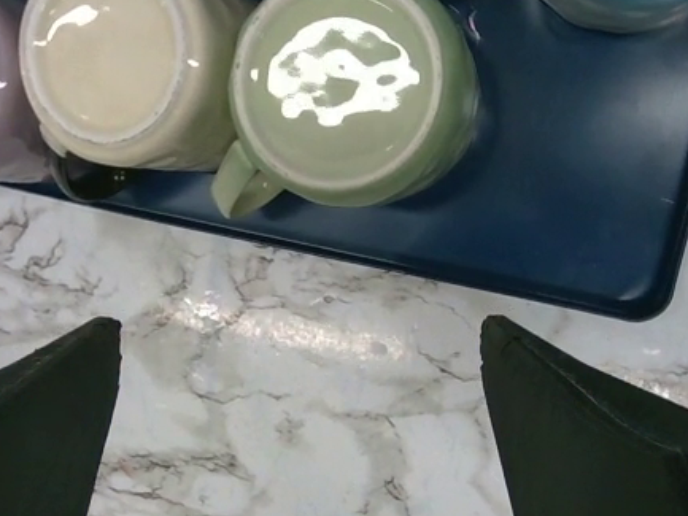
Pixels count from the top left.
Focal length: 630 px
Operator: At what distance from the camera does the cream mug at pixel x=129, y=56 appear?
a: 29 millimetres
b: 224 millimetres
c: 113 millimetres
d: 57 millimetres
Robot: b
Operator: Is the dark blue tray at pixel x=606, y=183 more distant from the camera than 200 millimetres?
a: Yes
b: No
Robot: a
Operator: does the green mug at pixel x=351, y=80 sit further than 320 millimetres away from the lens
a: No
b: Yes
Robot: a
Operator: Pixel x=655, y=197 or pixel x=475, y=499: which one is farther away from the camera?
a: pixel x=475, y=499
b: pixel x=655, y=197
Robot: a
Operator: Give me the depth of pixel x=533, y=399.
a: 51 millimetres
b: 112 millimetres
Robot: b
Operator: What's the straight distance from the green mug at pixel x=351, y=80 over to the dark blue tray at pixel x=606, y=183?
a: 246 millimetres
b: 132 millimetres
Robot: b
Operator: What's the distance to pixel x=207, y=24 from the camera position?
a: 102 millimetres
b: 219 millimetres
Robot: b
